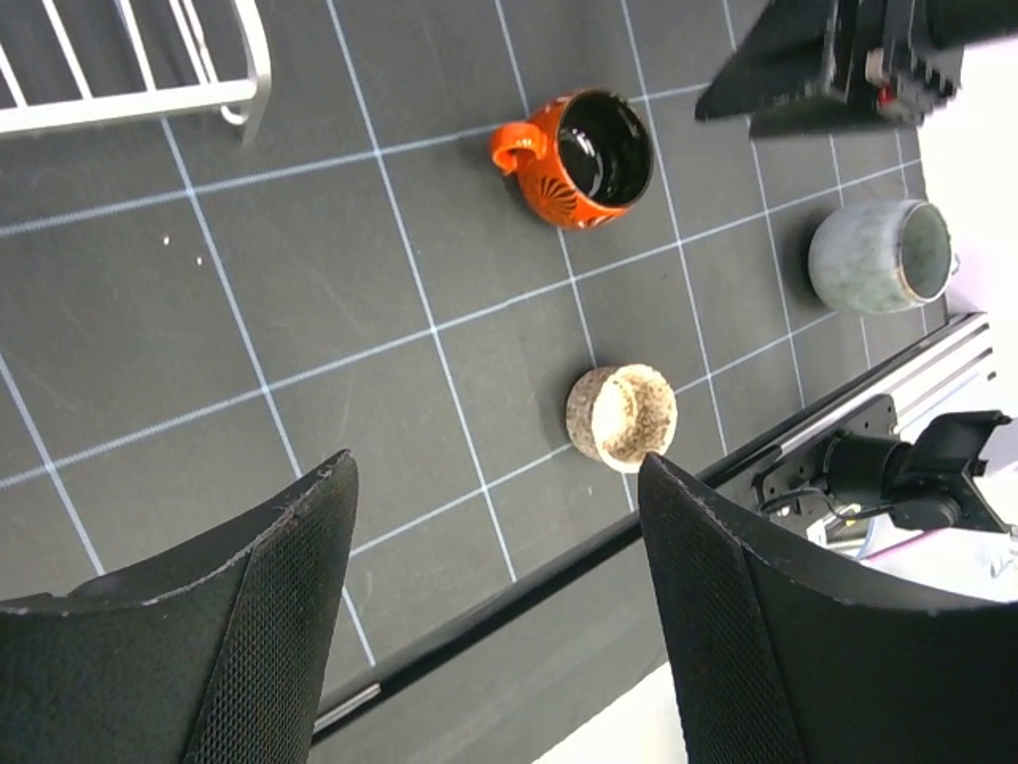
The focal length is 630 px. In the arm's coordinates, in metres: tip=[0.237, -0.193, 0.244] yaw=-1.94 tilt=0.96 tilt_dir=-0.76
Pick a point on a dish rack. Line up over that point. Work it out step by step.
Dish rack: at (239, 99)
Going straight down, the gripper lands at: (306, 411)
Offset right in the image: about -0.042 m
Offset up in the image: about 0.138 m
Image right, in the arm's axes = (cos(yaw), sin(yaw)) = (cos(-1.94), sin(-1.94)) = (-0.361, -0.933)
Image up, in the arm's axes = (-sin(yaw), cos(yaw)) = (0.933, -0.361)
Move = offset right * image right + offset up * image up = -0.042 * (-0.361, -0.933) + 0.138 * (0.933, -0.361) = (0.144, -0.011) m
Goal = tip + move = (0.237, -0.193) + (0.144, -0.011) = (0.381, -0.204) m
Distance to move = sqrt(0.144^2 + (-0.011)^2) = 0.144 m
Lined up before moving (within 0.02 m)? 0.144 >= 0.02, so no
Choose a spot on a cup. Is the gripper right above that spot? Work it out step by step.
Cup: at (581, 155)
Going straight down, the gripper lands at: (306, 411)
Offset right in the image: about 0.169 m
Offset up in the image: about 0.163 m
Image right, in the arm's axes = (cos(yaw), sin(yaw)) = (cos(-1.94), sin(-1.94)) = (-0.361, -0.933)
Image up, in the arm's axes = (-sin(yaw), cos(yaw)) = (0.933, -0.361)
Move = offset right * image right + offset up * image up = 0.169 * (-0.361, -0.933) + 0.163 * (0.933, -0.361) = (0.091, -0.217) m
Goal = tip + move = (0.237, -0.193) + (0.091, -0.217) = (0.328, -0.410) m
Distance to move = sqrt(0.091^2 + (-0.217)^2) = 0.235 m
Lined up (within 0.02 m)? 0.235 >= 0.02, so no
